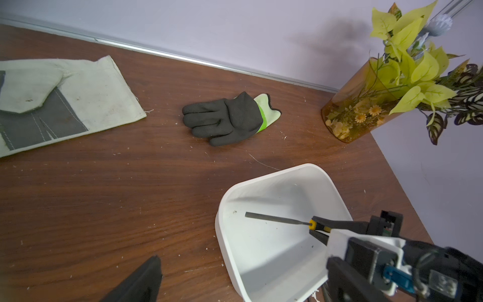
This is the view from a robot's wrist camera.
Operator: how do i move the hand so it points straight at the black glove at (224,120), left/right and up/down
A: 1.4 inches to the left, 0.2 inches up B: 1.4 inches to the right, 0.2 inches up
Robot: A
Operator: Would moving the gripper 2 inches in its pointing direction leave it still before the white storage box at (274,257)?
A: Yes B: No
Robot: A
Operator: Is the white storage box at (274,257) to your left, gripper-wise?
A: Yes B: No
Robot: B
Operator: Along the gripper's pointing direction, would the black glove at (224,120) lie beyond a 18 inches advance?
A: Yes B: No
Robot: B
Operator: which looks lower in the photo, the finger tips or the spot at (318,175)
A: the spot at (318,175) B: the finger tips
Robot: B
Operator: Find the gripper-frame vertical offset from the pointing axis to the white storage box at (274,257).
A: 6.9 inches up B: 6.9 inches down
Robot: B
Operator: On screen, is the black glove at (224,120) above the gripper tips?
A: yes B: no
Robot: A
